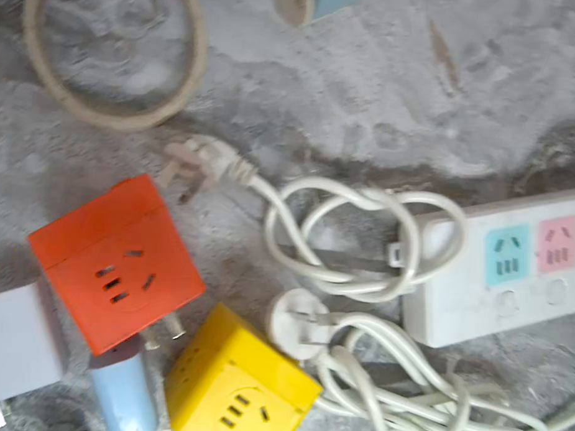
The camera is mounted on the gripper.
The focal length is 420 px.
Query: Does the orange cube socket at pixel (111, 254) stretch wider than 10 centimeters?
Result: Nope.
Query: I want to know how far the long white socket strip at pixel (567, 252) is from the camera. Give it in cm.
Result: About 28.5 centimeters.
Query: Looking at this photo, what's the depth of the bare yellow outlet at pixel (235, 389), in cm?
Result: Roughly 20.9 centimeters.
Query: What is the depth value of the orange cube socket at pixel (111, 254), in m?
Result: Maybe 0.186 meters.
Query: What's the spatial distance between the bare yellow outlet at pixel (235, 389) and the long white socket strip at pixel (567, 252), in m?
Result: Estimated: 0.247 meters.
